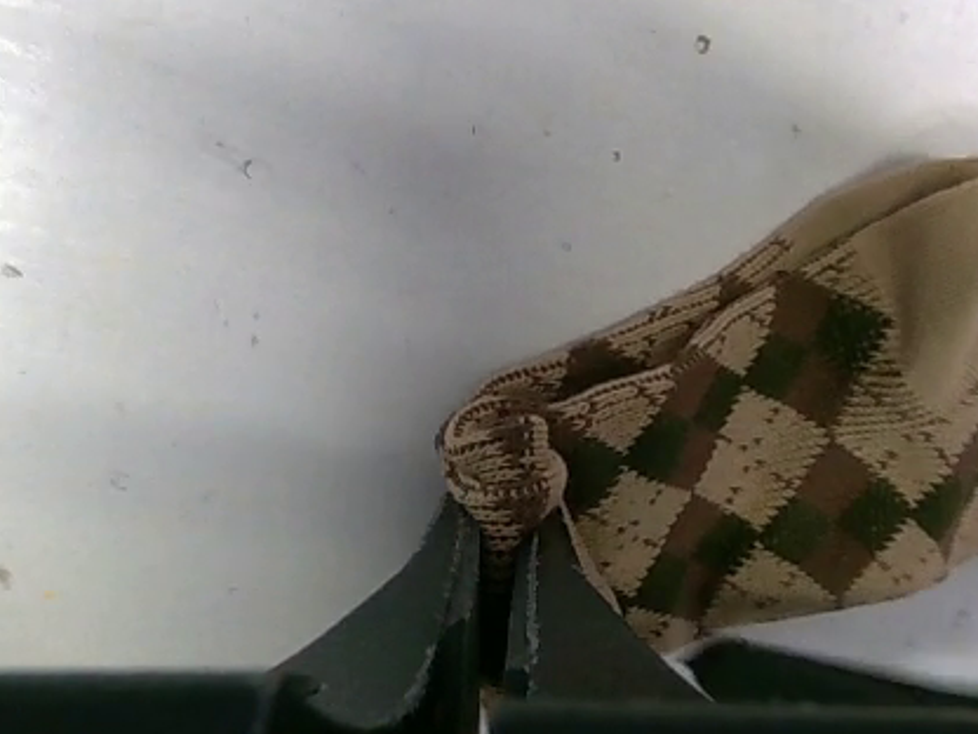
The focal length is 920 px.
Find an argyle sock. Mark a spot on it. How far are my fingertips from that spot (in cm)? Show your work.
Where the fingertips would meet: pixel (512, 517), depth: about 14.9 cm
Argyle sock: pixel (941, 372), depth: about 16.3 cm
Ahead = object depth - fingertip depth = 16.3 - 14.9 = 1.4 cm
Right of the fingertips: about 7.6 cm
Down from the fingertips: about -2.4 cm
Distance = sqrt(ahead^2 + right^2 + down^2) = sqrt(1.4^2 + 7.6^2 + (-2.4)^2) = 8.1 cm
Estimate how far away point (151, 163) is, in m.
0.130
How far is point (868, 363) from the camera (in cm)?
16.5
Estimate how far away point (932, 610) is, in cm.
23.9
